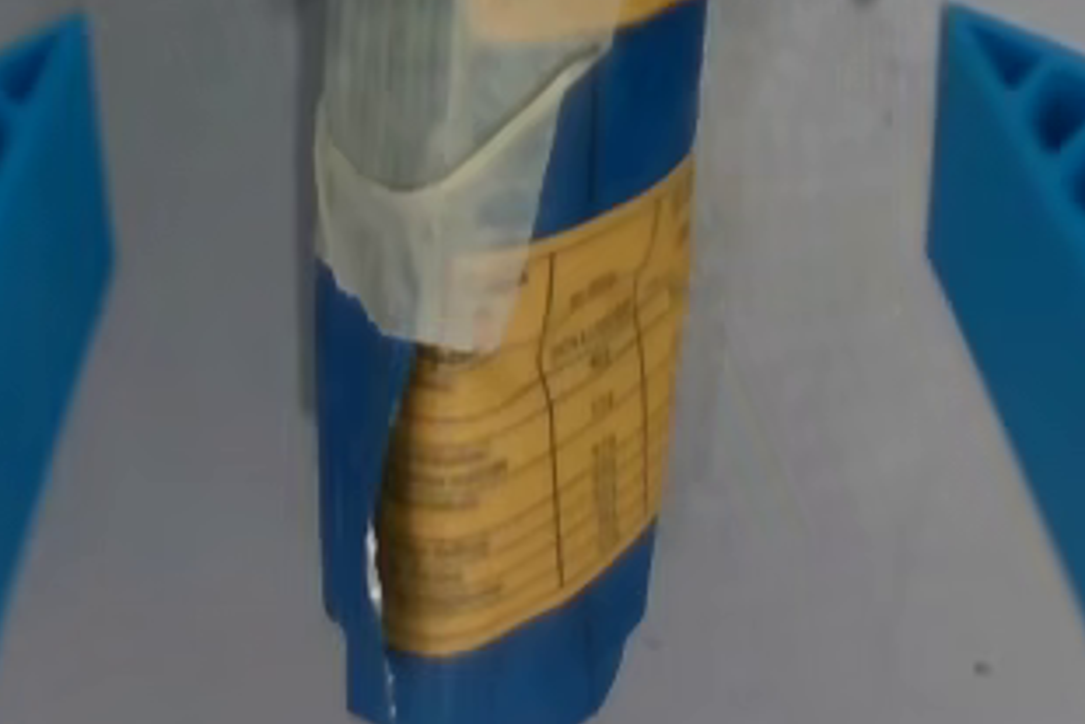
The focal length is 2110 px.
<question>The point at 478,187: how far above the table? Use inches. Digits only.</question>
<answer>1.3</answer>
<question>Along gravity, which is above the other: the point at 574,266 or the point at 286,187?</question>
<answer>point at 574,266</answer>
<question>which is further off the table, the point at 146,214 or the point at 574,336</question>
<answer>point at 574,336</answer>
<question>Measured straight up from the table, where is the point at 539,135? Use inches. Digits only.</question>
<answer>1.3</answer>
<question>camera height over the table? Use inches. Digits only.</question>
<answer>7.8</answer>
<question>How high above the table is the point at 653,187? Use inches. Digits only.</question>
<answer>0.9</answer>
